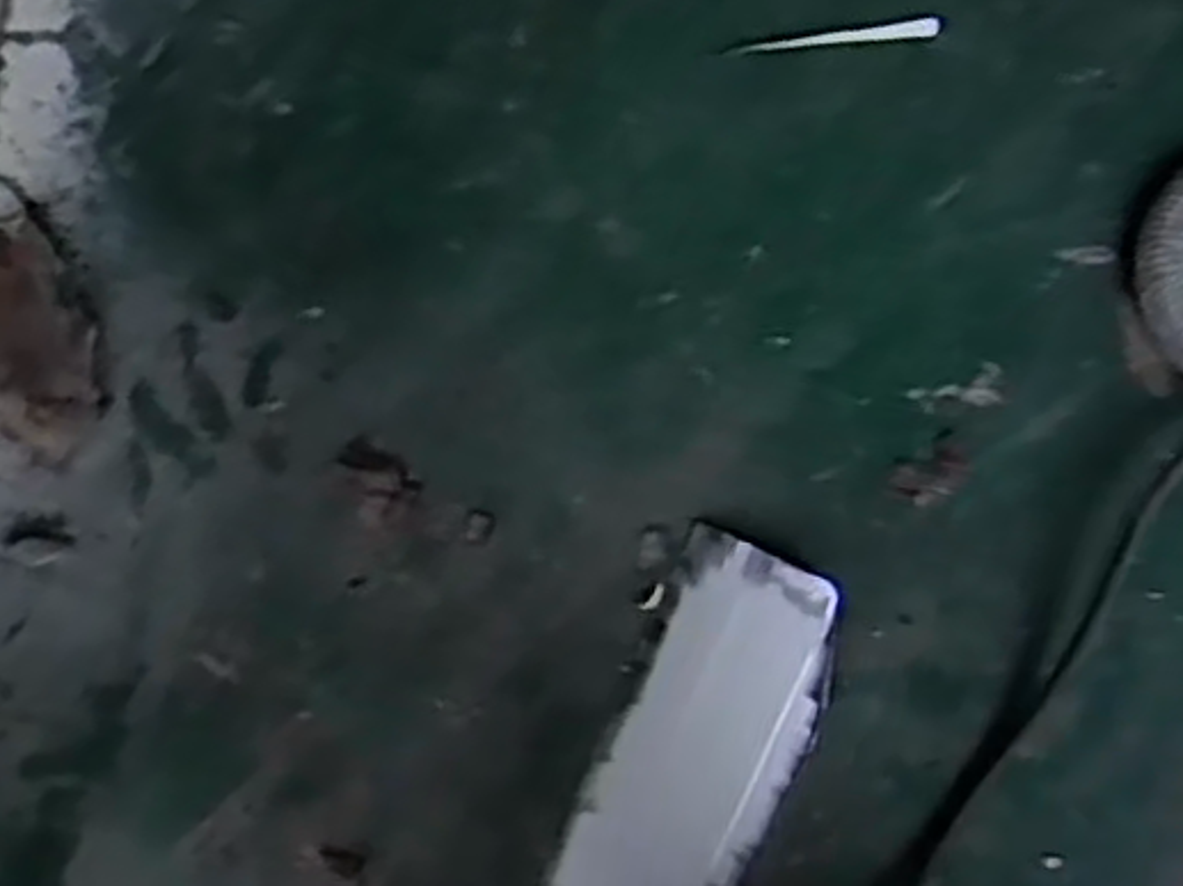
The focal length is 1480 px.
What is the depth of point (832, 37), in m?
0.574
